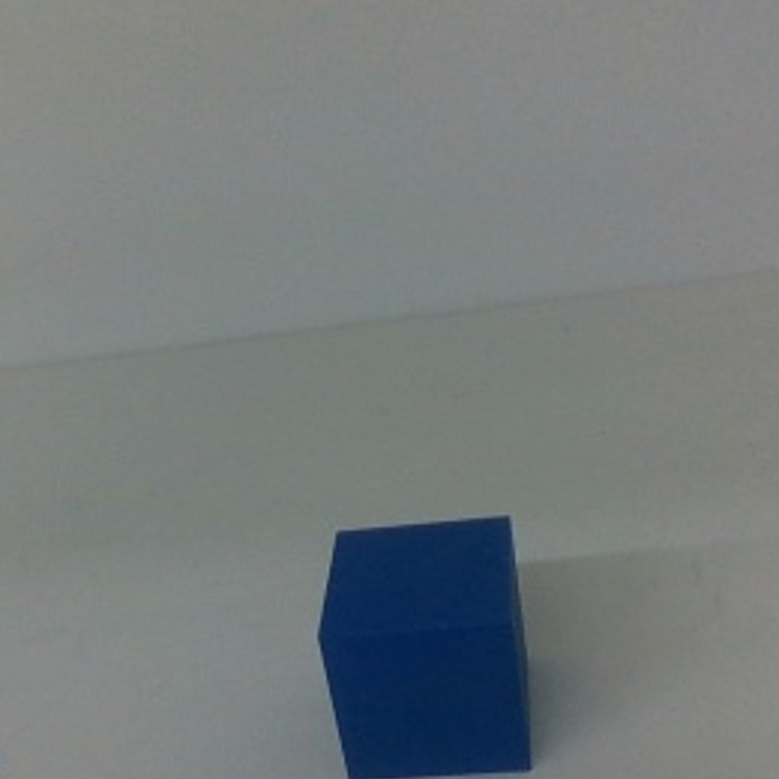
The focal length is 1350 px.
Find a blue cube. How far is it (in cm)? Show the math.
Location: (423, 654)
Edge pixels: (411, 524), (432, 775)
Size in pixels = √((432 - 411)² + (775 - 524)²) = 252 px
Physical size ≈ 6.7 cm
Depth = focal length · physical size / size in pixels = 1350 · 6.7 / 252 = 35.9 cm
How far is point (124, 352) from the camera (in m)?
0.67
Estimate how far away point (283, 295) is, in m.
0.65
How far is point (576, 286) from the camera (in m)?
0.64
